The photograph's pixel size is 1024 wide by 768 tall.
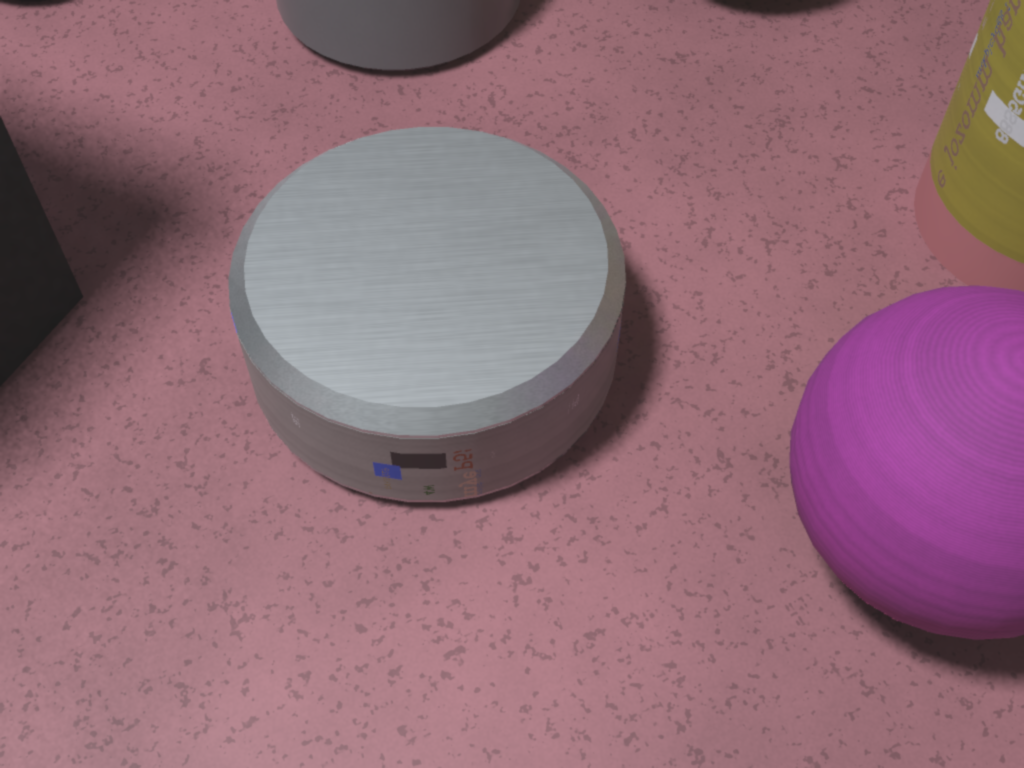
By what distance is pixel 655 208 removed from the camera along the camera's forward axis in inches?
12.44

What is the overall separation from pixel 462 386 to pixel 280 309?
0.139 ft

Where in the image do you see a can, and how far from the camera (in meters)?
[429, 312], 0.253 meters

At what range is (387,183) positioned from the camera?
0.273 metres

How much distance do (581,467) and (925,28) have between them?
180mm

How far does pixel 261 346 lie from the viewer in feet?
0.819

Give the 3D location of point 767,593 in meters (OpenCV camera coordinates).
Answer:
(0.053, 0.043, 0.256)

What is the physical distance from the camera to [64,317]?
29.6cm

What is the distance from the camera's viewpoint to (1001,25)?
260 millimetres

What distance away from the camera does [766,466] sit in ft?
0.896

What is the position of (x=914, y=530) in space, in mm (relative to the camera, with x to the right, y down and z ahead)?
(68, 25, 210)

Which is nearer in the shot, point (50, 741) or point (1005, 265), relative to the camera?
point (50, 741)

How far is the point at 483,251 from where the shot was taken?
26.2 cm

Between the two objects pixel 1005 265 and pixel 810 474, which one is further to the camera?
pixel 1005 265

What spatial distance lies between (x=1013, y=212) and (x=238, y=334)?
0.174m

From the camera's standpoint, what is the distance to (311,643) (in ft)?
0.818

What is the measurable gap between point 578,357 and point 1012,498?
8.6 centimetres

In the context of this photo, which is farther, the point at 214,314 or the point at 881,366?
the point at 214,314
